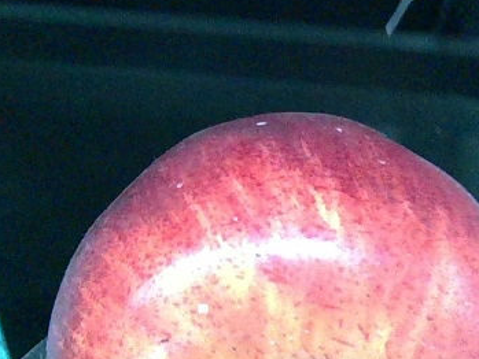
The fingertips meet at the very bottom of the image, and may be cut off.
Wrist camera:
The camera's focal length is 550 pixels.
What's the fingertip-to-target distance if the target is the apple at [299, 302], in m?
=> about 0.04 metres
